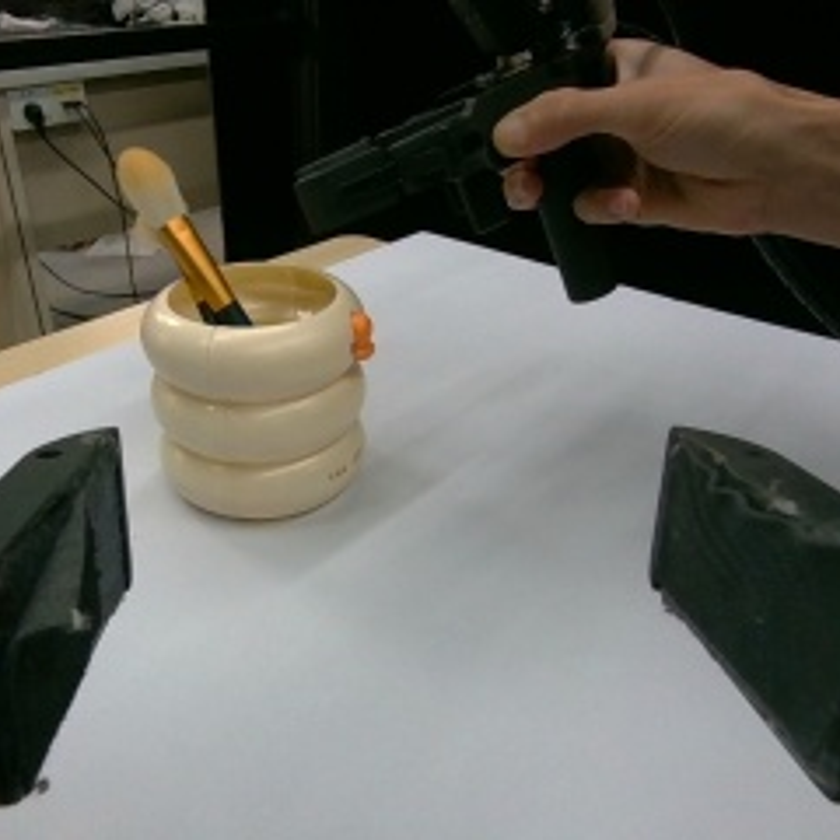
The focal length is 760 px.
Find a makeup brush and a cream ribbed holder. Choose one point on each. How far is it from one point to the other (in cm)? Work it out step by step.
Makeup brush: at (145, 173), depth ~ 33.3 cm
Cream ribbed holder: at (257, 386), depth ~ 31.9 cm
Gap across the image ~ 10.7 cm
Depth gap = 33.3 - 31.9 = 1.4 cm
Distance = sqrt(gap across the image**2 + depth gap**2) = sqrt(10.7**2 + 1.4**2) = 10.8 cm
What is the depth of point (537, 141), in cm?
29.4
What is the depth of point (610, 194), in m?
0.316
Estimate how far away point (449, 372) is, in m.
0.493
